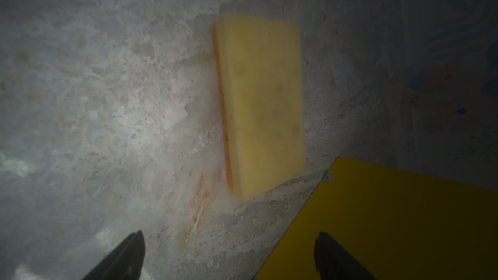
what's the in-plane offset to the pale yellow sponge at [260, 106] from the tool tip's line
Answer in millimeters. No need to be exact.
right: 23 mm; up: 38 mm
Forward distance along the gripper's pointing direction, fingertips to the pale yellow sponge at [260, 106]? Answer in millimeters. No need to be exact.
70 mm
